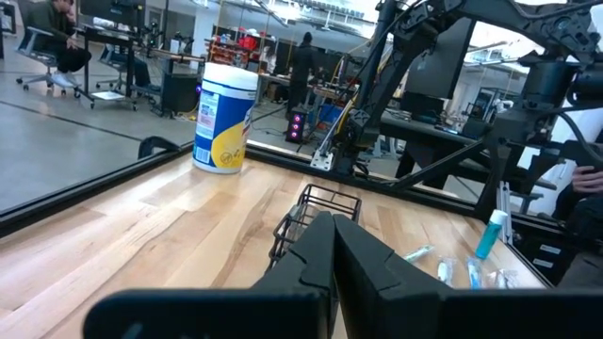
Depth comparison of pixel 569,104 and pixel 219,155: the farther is pixel 219,155.
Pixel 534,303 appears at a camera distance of 35 millimetres.
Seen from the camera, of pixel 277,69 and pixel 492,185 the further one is pixel 277,69.
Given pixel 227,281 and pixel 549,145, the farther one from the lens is pixel 549,145.
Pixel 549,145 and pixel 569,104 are 65 millimetres apart.
